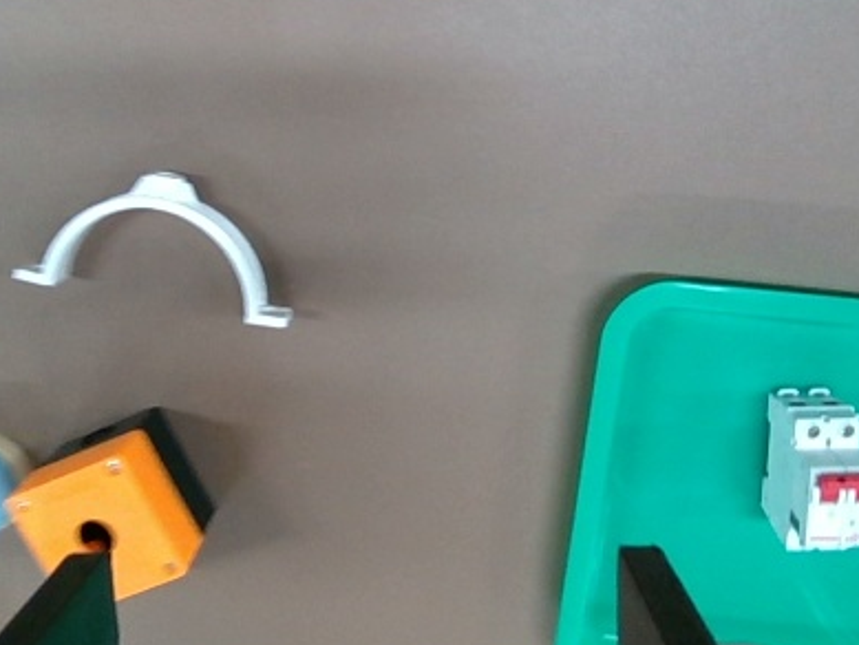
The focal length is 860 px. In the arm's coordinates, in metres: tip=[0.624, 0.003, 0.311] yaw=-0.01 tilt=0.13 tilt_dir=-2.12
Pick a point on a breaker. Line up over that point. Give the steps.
Breaker: at (822, 487)
Spot straight below the gripper: (436, 231)
Error right in the picture ≈ 0.195 m
Error up in the picture ≈ -0.117 m
Picture right, in the arm's axes = (cos(yaw), sin(yaw)) = (cos(-0.01), sin(-0.01)) = (1.000, -0.010)
Picture up, in the arm's axes = (-sin(yaw), cos(yaw)) = (0.010, 1.000)
Move = error right × picture right + error up × picture up = 0.195 × (1.000, -0.010) + (-0.117) × (0.010, 1.000) = (0.194, -0.119) m
Goal = tip + move = (0.624, 0.003) + (0.194, -0.119) = (0.818, -0.116) m
Length of the move = √(0.194² + (-0.119)²) = 0.228 m
Already lined up (within 0.02 m)? 0.228 ≥ 0.02, so no
